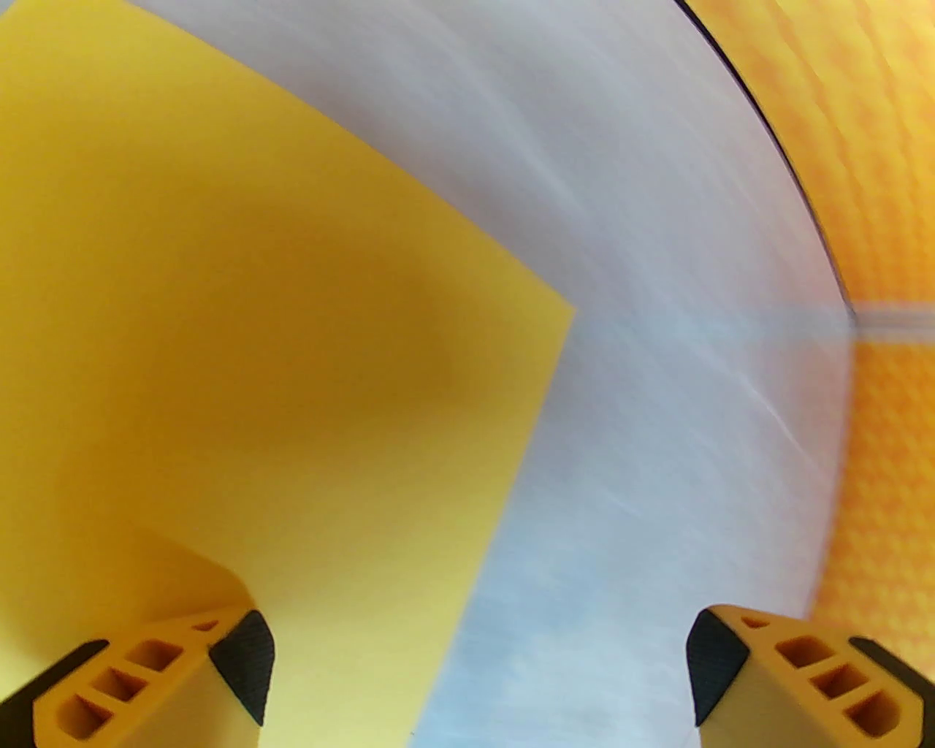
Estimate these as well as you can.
Along the gripper's pointing direction, would the black strip seen at [728, 66] lie beyond a 50 centimetres advance? (yes/no)
Answer:
no
How far ahead along the tool axis is the paper seen at [274, 372] from the TCP? Roughly is fine. Spell it out.
Answer:
three centimetres
How much should the claw move across and up or down to aim at the paper seen at [274, 372]? Roughly is fine. Spell it out.
Answer:
three centimetres to the left, four centimetres up
left/right distance from the fingertips to the black strip seen at [728, 66]
Roughly is fine. Spell it out.
Answer:
twenty-two centimetres to the right
